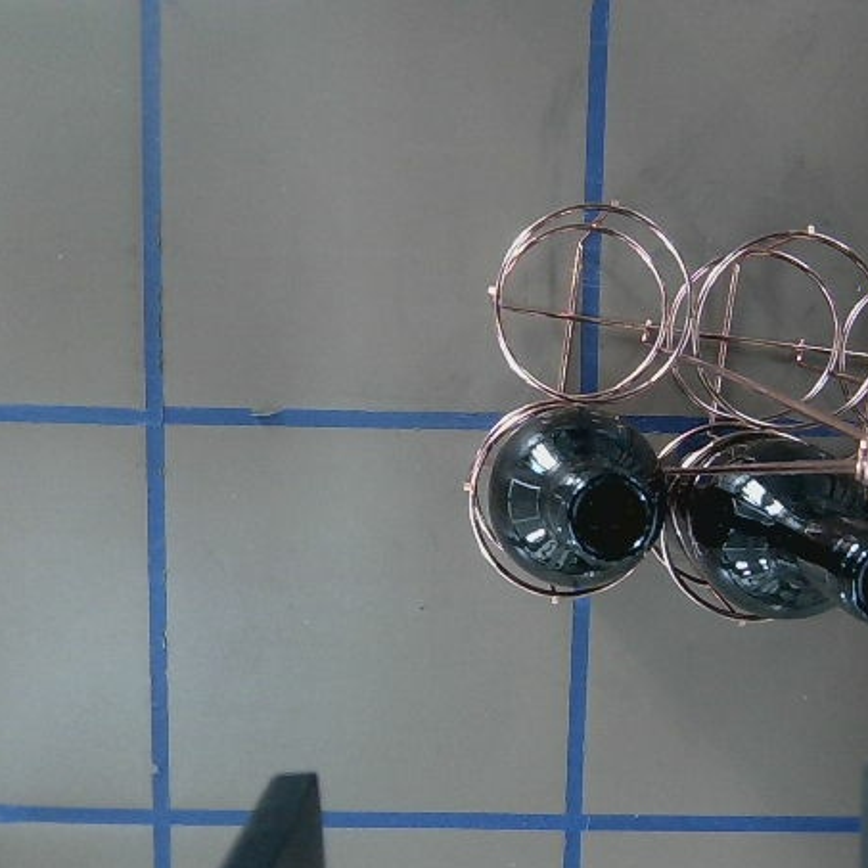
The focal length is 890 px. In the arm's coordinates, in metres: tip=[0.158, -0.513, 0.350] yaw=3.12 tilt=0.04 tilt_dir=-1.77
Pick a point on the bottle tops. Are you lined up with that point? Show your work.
Bottle tops: at (571, 506)
Where the gripper would land: (549, 584)
Error right in the picture: about 0.003 m
Error up in the picture: about 0.040 m
Picture right, in the arm's axes = (cos(yaw), sin(yaw)) = (cos(3.12), sin(3.12)) = (-1.000, 0.022)
Picture up, in the arm's axes = (-sin(yaw), cos(yaw)) = (-0.022, -1.000)
Move = error right * picture right + error up * picture up = 0.003 * (-1.000, 0.022) + 0.040 * (-0.022, -1.000) = (-0.004, -0.040) m
Target = tip + move = (0.158, -0.513) + (-0.004, -0.040) = (0.154, -0.553) m
Length of the move = sqrt((-0.004)^2 + (-0.040)^2) = 0.040 m
Lined up (within 0.02 m)? 0.040 >= 0.02, so no
